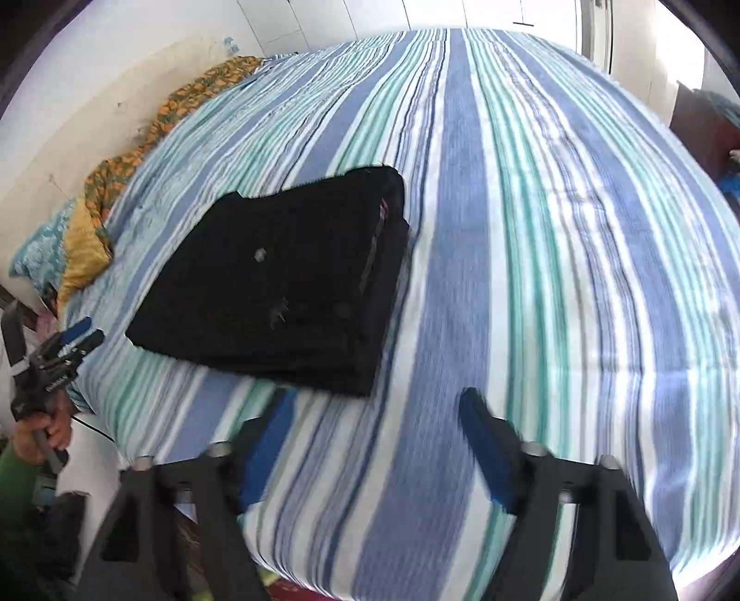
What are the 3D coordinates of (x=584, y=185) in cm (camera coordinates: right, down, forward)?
(24.0, -15.1, 23.6)

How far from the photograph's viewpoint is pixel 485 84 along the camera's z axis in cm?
39.0

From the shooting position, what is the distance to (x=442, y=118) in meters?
0.350

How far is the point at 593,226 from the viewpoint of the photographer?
0.700 feet

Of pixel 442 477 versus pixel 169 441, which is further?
pixel 169 441

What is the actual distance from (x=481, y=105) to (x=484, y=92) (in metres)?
0.070

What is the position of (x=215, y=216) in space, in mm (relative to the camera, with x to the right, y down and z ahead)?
(-202, -126, 302)

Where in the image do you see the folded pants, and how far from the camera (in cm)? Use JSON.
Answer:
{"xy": [277, 287], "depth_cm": 19.7}

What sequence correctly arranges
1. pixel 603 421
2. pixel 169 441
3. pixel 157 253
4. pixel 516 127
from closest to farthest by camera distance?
pixel 603 421, pixel 169 441, pixel 516 127, pixel 157 253

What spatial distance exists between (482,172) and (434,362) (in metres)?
0.227

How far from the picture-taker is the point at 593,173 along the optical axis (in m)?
0.239

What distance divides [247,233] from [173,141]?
2.796 ft

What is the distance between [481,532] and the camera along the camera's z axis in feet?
0.448

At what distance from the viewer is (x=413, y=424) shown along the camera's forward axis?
0.597 feet

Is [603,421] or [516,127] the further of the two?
[516,127]

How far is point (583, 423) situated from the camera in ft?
0.502

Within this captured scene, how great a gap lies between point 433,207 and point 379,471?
0.242m

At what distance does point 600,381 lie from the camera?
6.32 inches
